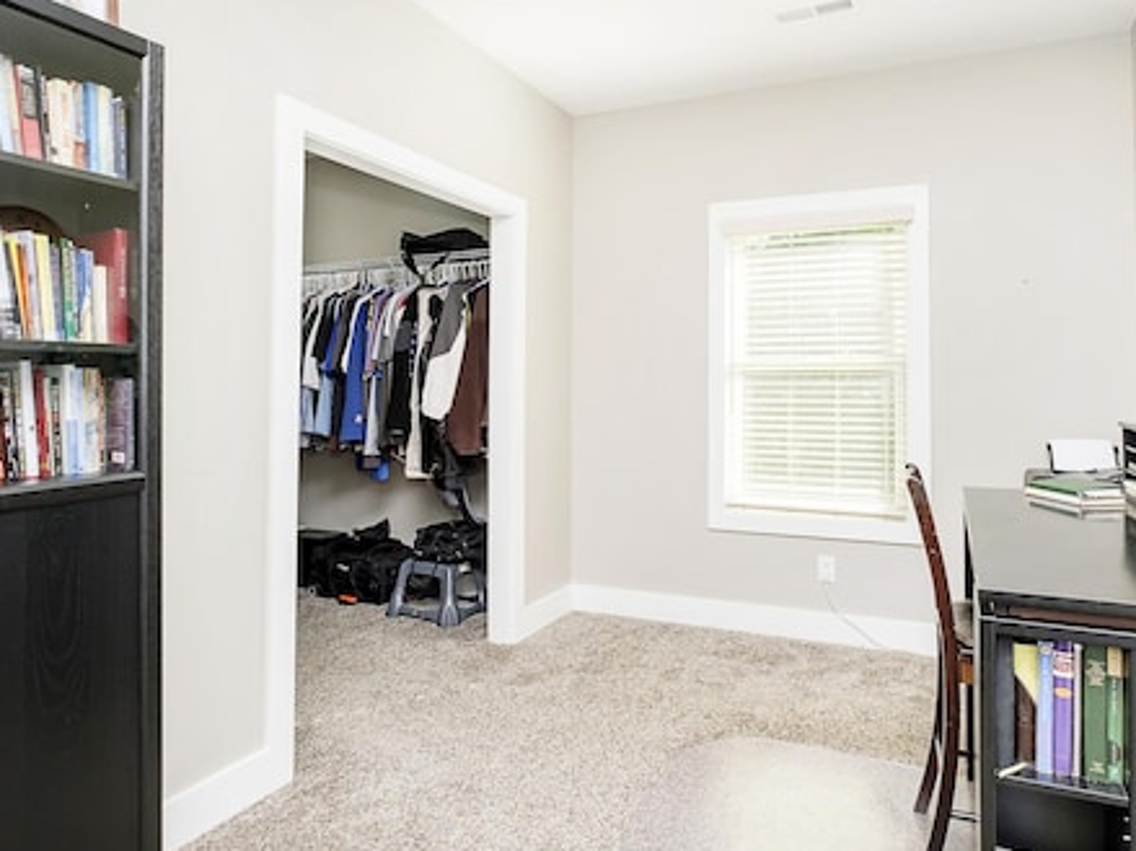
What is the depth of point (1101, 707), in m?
1.28
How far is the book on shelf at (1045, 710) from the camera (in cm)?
130.0
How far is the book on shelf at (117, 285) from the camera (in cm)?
159.9
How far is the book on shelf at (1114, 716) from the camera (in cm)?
127.2
